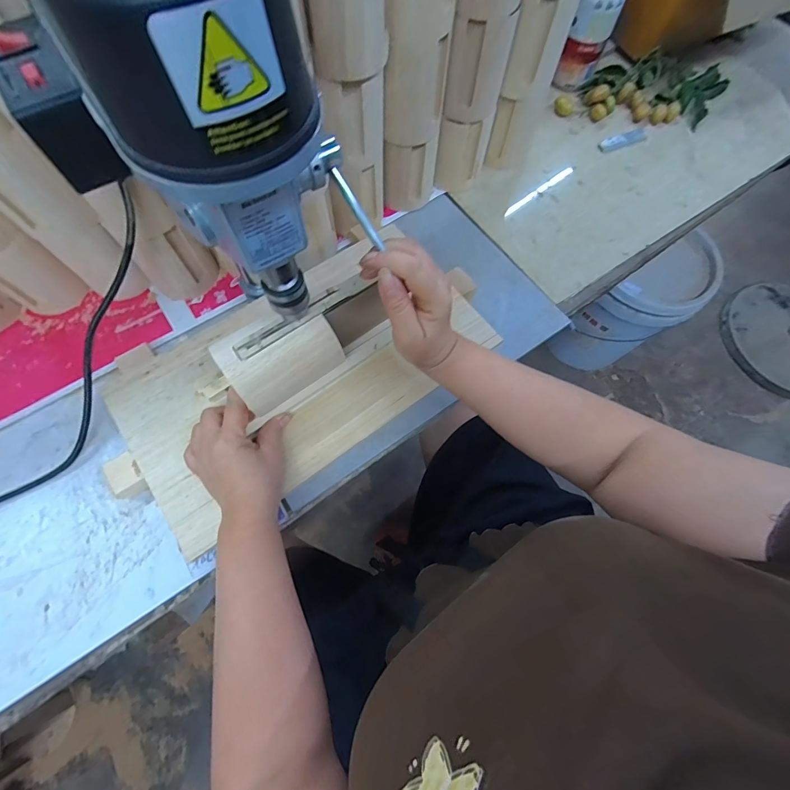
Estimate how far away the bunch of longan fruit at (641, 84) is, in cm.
60.4
